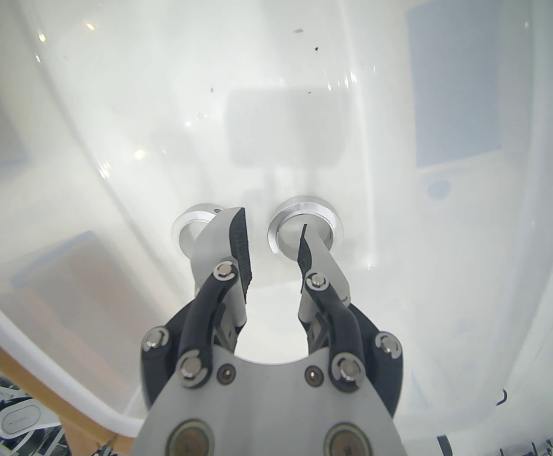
Give the depth of pixel (322, 106) relative to the camera. Answer in centimeters.
Answer: 11.3 cm
Give the depth of pixel (55, 366) relative to the camera. Answer in centimeters.
Answer: 9.5 cm
Give the depth of pixel (364, 194) relative to the camera. Answer in centimeters.
Answer: 13.2 cm
